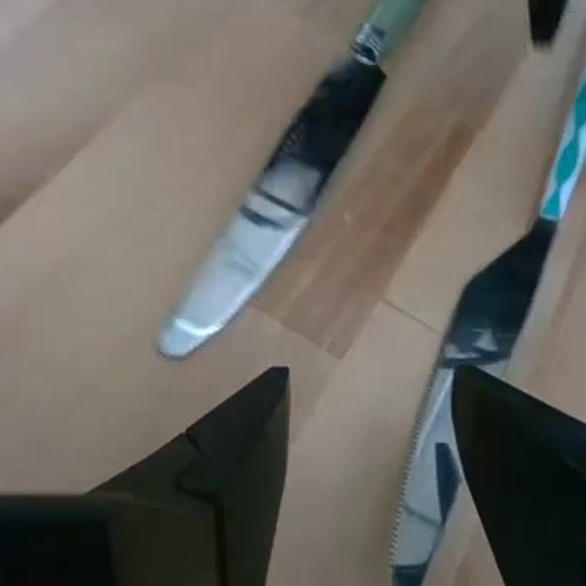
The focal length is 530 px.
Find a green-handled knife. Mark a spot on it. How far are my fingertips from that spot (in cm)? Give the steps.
Where the fingertips would meet: at (369, 384), depth ≈ 10.9 cm
Green-handled knife: at (274, 214), depth ≈ 14.7 cm
Ahead = object depth - fingertip depth = 14.7 - 10.9 = 3.8 cm
Right of the fingertips ≈ -2.3 cm
Down from the fingertips ≈ -4.1 cm
Distance = √(ahead² + right² + down²) = √(3.8² + (-2.3)² + (-4.1)²) = 6.0 cm
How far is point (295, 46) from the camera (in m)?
0.175
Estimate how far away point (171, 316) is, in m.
0.131
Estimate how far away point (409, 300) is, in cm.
14.2
